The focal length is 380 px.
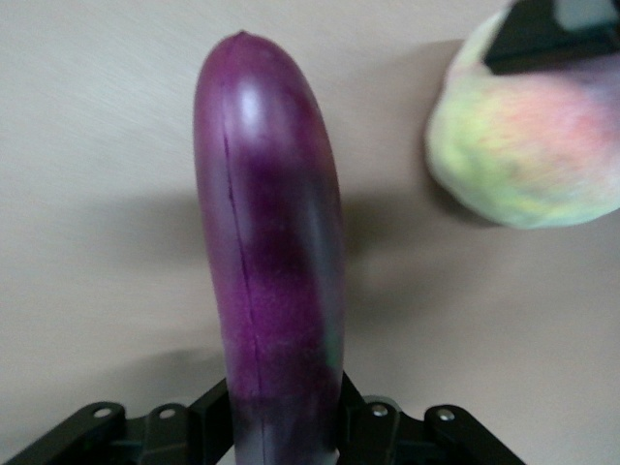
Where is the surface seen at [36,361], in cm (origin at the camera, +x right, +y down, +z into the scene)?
(-11.7, 5.3, 15.8)

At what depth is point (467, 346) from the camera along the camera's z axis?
18.9 cm

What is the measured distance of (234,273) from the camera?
91mm

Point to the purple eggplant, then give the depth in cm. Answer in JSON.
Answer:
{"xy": [272, 243], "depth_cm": 8.8}

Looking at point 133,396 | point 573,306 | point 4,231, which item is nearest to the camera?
point 4,231

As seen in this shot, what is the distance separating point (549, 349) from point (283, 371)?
0.17m

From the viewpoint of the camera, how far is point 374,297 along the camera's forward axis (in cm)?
17.5

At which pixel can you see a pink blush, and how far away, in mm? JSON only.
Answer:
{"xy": [528, 145], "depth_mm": 119}

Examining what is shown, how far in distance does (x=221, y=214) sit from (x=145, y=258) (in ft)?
0.28

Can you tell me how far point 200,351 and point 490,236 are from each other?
0.15 metres

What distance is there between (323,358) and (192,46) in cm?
12.5

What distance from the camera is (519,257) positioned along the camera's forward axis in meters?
0.18

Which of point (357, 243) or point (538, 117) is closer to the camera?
point (538, 117)

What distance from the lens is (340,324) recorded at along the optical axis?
0.11 metres

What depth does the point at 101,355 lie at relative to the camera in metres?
0.16

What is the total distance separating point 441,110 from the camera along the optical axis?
0.473 ft

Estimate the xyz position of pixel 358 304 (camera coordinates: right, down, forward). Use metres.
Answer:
(0.021, 0.031, 0.174)

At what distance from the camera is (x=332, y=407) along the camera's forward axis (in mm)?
112

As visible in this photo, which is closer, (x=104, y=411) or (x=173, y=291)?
(x=104, y=411)
